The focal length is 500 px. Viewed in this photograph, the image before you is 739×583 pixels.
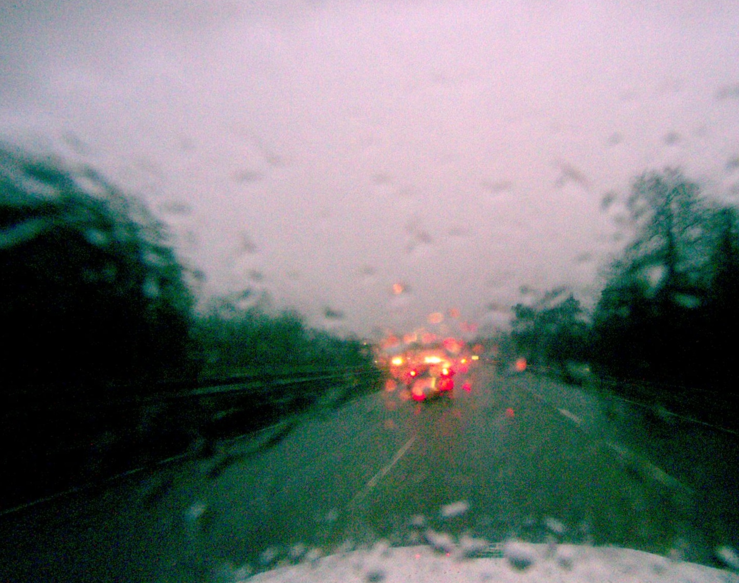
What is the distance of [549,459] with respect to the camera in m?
6.77

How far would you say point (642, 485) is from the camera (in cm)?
530

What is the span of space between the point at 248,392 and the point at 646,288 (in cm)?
3133

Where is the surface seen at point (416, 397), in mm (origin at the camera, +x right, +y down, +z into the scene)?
(1561, 3455, 16211)

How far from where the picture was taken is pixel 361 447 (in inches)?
341

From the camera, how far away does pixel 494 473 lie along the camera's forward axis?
609 centimetres

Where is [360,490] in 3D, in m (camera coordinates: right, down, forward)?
(-0.10, 2.29, 5.74)

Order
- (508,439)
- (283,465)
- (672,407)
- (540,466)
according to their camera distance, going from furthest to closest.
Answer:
(672,407), (508,439), (283,465), (540,466)

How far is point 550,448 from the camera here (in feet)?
24.7

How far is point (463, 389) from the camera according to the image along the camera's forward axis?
16.0 meters

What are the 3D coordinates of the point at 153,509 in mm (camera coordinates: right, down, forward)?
(-2236, 2305, 5659)

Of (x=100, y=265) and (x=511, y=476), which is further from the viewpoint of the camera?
(x=100, y=265)

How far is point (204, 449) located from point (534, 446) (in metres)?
5.86

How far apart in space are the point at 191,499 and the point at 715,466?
6936 mm

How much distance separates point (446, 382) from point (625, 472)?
10.3m

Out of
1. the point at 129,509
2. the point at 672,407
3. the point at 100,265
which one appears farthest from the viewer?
the point at 100,265

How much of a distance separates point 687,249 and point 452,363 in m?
28.4

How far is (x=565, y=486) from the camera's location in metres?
5.32

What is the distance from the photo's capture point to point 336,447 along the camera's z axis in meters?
8.68

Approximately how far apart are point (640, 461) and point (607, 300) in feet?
113

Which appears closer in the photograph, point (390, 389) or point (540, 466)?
point (540, 466)

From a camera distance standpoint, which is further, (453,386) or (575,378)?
(575,378)

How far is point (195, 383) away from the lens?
11613 millimetres
